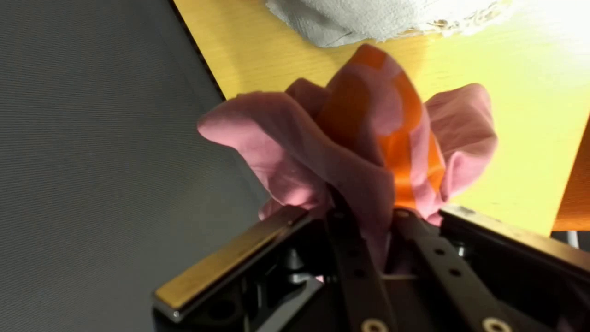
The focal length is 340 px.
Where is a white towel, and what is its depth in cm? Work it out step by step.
Pixel: (334, 22)
Edges: (286, 23), (489, 23)
Size in pixels = 489 - 286 = 203 px
Physical size ≈ 21.8 cm
Depth = focal length × physical size / size in pixels = 340 × 21.8 / 203 = 36.5 cm
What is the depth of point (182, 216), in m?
0.47
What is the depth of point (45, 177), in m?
0.32
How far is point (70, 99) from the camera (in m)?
0.34
